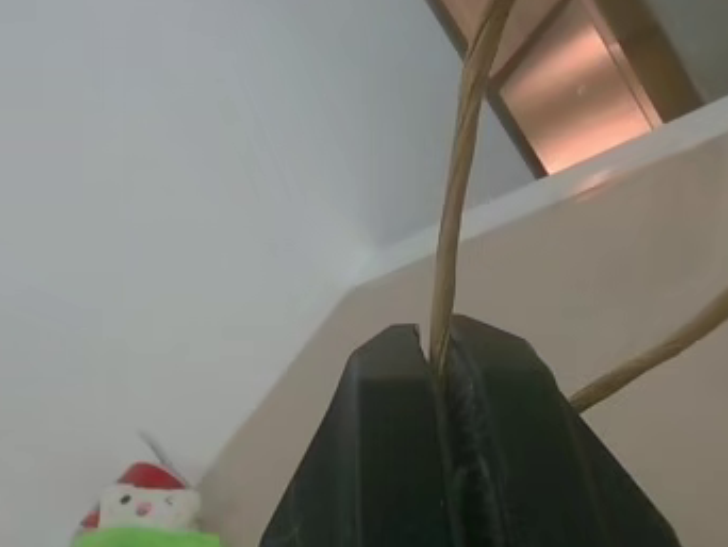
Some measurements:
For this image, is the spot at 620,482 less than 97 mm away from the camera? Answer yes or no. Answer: Yes
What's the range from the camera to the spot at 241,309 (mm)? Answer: 814 mm.
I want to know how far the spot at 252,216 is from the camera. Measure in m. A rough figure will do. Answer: I'd estimate 0.86 m.
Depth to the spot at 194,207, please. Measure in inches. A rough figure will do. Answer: The spot at 194,207 sits about 32 in away.
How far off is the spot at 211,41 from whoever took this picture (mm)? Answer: 890 mm.
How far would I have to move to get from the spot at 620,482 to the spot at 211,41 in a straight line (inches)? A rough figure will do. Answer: It's about 35 in.
